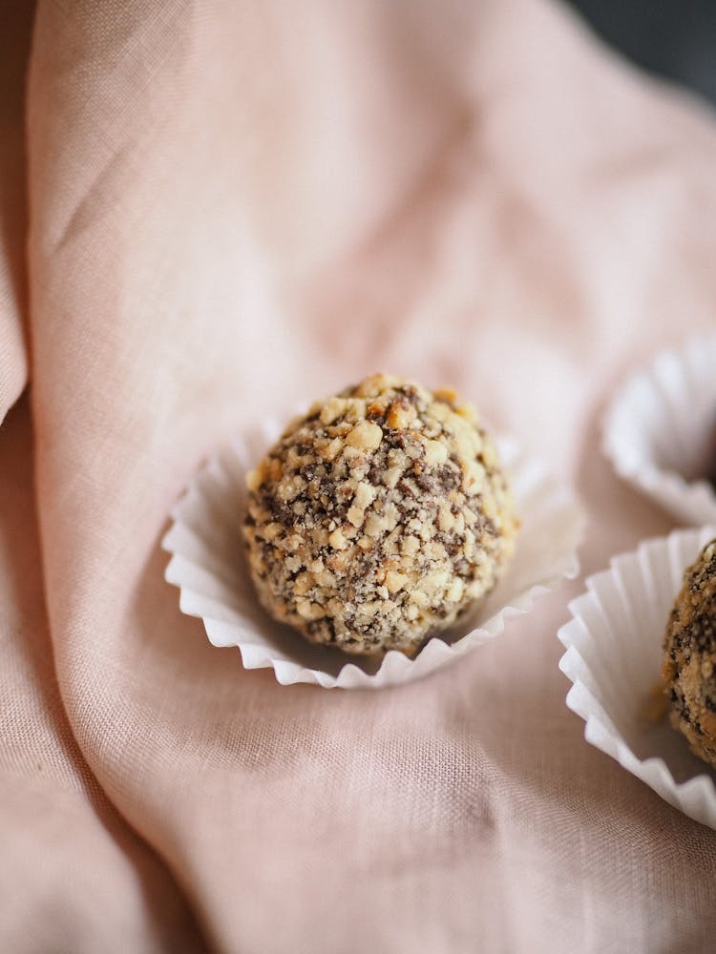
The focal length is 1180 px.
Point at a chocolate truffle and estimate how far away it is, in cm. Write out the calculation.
Position in the image: (379, 517)
Edges: (289, 622), (471, 408)
Apparent span = sqrt((471 - 289)^2 + (622 - 408)^2) = 281 px
True span ≈ 3.0 cm
Distance = focal length * true span / apparent span = 1180 * 3.0 / 281 = 12.6 cm
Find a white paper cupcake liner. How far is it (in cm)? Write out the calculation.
Position in the image: (328, 667)
Edges: (165, 575), (578, 570)
Apparent span = sqrt((578 - 165)^2 + (575 - 570)^2) = 413 px
True span ≈ 4.9 cm
Distance = focal length * true span / apparent span = 1180 * 4.9 / 413 = 14.0 cm
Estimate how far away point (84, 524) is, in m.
0.132
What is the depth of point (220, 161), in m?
0.149
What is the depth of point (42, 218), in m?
0.132
